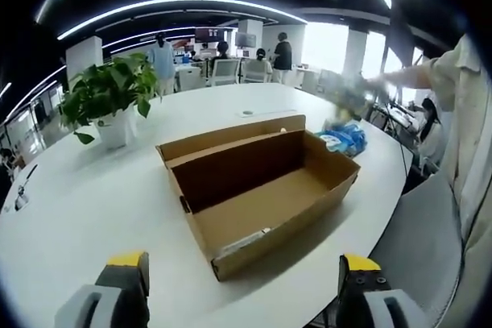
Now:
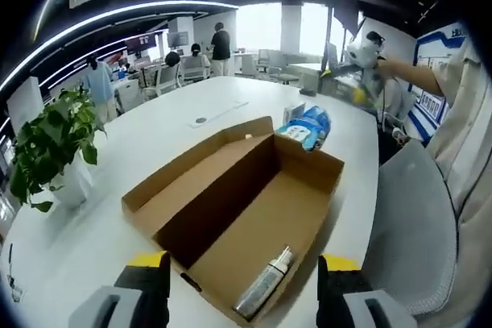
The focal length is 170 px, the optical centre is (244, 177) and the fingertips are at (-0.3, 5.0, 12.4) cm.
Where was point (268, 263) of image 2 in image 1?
[262, 229]
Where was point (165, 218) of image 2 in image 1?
[187, 160]
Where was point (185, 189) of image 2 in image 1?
[213, 150]
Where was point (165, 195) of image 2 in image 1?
[195, 153]
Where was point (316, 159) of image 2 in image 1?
[336, 160]
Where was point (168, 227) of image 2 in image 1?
[187, 167]
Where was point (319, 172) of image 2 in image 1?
[336, 174]
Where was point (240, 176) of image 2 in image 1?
[263, 154]
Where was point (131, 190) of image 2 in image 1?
[168, 143]
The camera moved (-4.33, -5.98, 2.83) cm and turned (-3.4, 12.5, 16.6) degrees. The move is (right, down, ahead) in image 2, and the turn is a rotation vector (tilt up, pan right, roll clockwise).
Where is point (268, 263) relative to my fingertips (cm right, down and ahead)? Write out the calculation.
Match in image 1: (262, 229)
Lens distortion: too large to triangulate
Depth by eye ≈ 23.5 cm
Right of the camera ≈ 3.7 cm
Down from the camera ≈ 13.0 cm
From the fingertips = (right, down, depth) - fingertips = (3.7, 13.0, 23.5) - (-0.3, 5.0, 12.4) = (4.0, 8.0, 11.1) cm
Is that point where the fingertips would close? no
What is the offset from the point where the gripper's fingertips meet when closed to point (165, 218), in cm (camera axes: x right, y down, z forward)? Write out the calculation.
Match in image 1: (187, 160)
Lens distortion: too large to triangulate
Depth by eye ≈ 19.9 cm
Right of the camera ≈ -10.3 cm
Down from the camera ≈ 5.3 cm
From the fingertips = (right, down, depth) - fingertips = (-10.3, 5.3, 19.9) - (-0.3, 5.0, 12.4) = (-10.0, 0.3, 7.5) cm
Is that point where the fingertips would close? no
